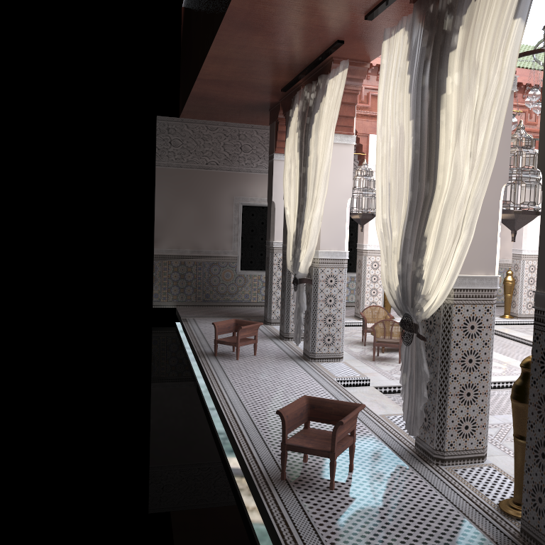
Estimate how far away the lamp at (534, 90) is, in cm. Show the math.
Opposite edges: (535, 55), (533, 112)
Actual span ≈ 38.4 cm
Apparent span = √((535 − 533)² + (112 − 55)²) = 57 px
Focal length ≈ 630 px
Distance = focal length × actual span ÷ apparent span = 630 × 38.4 ÷ 57 = 424.4 cm
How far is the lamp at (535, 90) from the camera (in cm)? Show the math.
Opposite edges: (542, 38), (531, 108)
Actual span ≈ 45.1 cm
Apparent span = √((542 − 531)² + (108 − 38)²) = 71 px
Distance = focal length × actual span ÷ apparent span = 630 × 45.1 ÷ 71 = 400.2 cm
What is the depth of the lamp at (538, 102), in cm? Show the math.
Opposite edges: (542, 62), (535, 113)
Actual span ≈ 36.4 cm
Apparent span = √((542 − 535)² + (113 − 62)²) = 51 px
Distance = focal length × actual span ÷ apparent span = 630 × 36.4 ÷ 51 = 449.6 cm
